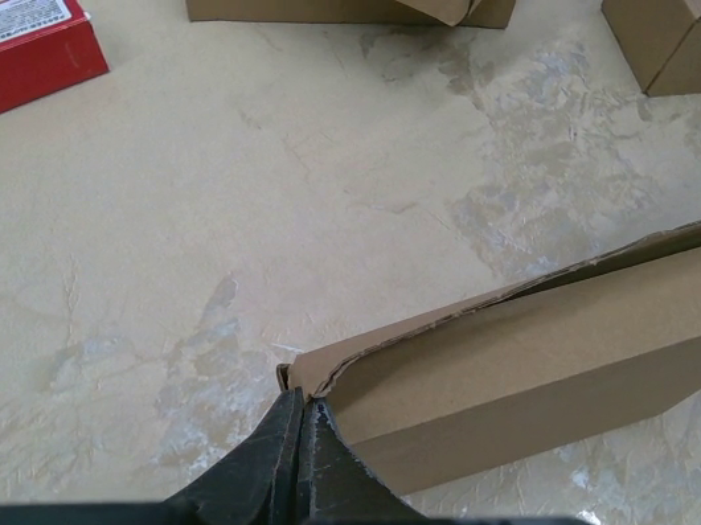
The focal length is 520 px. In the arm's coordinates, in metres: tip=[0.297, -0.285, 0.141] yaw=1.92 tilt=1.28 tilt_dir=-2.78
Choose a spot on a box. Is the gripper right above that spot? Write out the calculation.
Box: at (685, 46)
Spot straight below the gripper: (319, 476)
Gap right in the picture ≈ 0.249 m
Gap up in the picture ≈ 0.277 m
Picture right, in the arm's axes = (cos(yaw), sin(yaw)) = (cos(1.92), sin(1.92)) = (-0.342, 0.940)
Picture up, in the arm's axes = (-sin(yaw), cos(yaw)) = (-0.940, -0.342)
Move = gap right × picture right + gap up × picture up = 0.249 × (-0.342, 0.940) + 0.277 × (-0.940, -0.342) = (-0.346, 0.139) m
New position = tip + move = (0.297, -0.285) + (-0.346, 0.139) = (-0.049, -0.146) m
Length of the move = √((-0.346)² + 0.139²) = 0.373 m
Lined up (within 0.02 m)? 0.373 ≥ 0.02, so no
